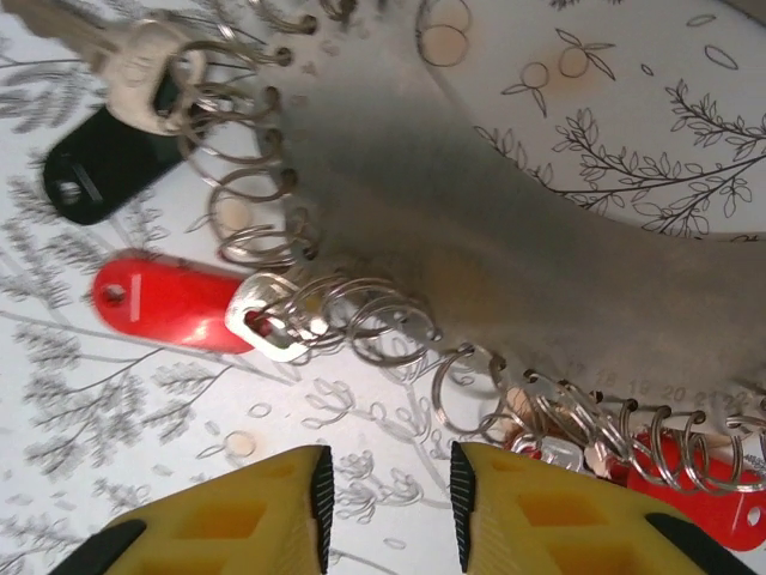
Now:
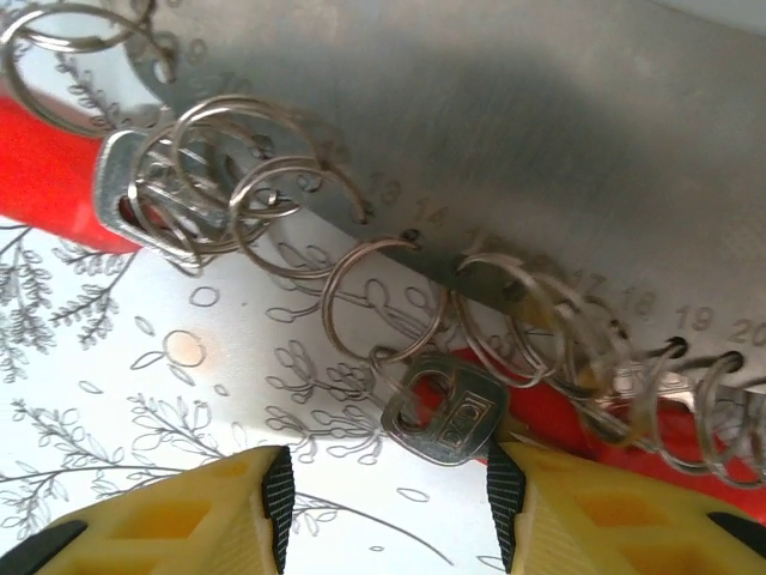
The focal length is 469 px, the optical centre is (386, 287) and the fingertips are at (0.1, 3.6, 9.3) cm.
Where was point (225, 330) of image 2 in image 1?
[271, 432]
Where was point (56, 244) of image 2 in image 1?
[155, 373]
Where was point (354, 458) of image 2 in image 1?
[355, 519]
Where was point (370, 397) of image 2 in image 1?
[369, 476]
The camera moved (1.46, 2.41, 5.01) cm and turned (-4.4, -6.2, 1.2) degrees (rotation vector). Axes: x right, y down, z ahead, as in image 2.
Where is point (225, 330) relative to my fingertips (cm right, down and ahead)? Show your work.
In image 1: (271, 432)
Lens distortion: small
Corrected for the turn = (271, 432) rotated by (4.4, 6.2, -1.2) degrees = (328, 393)
Parallax in x = 328 - 225 = 103 px
Pixels from centre = 328 - 386 = -58 px
Depth = (focal length * move right - pixels from centre * move ahead) / parallax = (469 * 1.46 - (-58) * 5.01) / 103 = (684.74 - (-290.58)) / 103 = 975.32 / 103 = 9.5 cm
Right of the camera = (x - centre x) * depth / focal length = (225 - 386) * 9.5 / 469 = -3.3 cm
Down from the camera = (y - centre y) * depth / focal length = (330 - 287) * 9.5 / 469 = 0.9 cm
From the fingertips = (right, down, depth) - fingertips = (-3.3, 0.9, 9.5) - (0.1, 3.6, 9.3) = (-3.4, -2.7, 0.2) cm
Between the fingers? no
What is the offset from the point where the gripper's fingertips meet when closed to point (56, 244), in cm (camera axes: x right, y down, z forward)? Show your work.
In image 1: (155, 373)
Lens distortion: small
Corrected for the turn = (155, 373) rotated by (4.4, 6.2, -1.2) degrees = (219, 337)
Parallax in x = 219 - 56 = 163 px
Pixels from centre = 219 - 386 = -167 px
Depth = (focal length * move right - pixels from centre * move ahead) / parallax = (469 * 1.46 - (-167) * 5.01) / 163 = (684.74 - (-836.67)) / 163 = 1521.41 / 163 = 9.3 cm
Right of the camera = (x - centre x) * depth / focal length = (56 - 386) * 9.3 / 469 = -6.5 cm
Down from the camera = (y - centre y) * depth / focal length = (244 - 287) * 9.3 / 469 = -0.9 cm
From the fingertips = (right, down, depth) - fingertips = (-6.5, -0.9, 9.3) - (0.1, 3.6, 9.3) = (-6.6, -4.5, 0.0) cm
Between the fingers? no
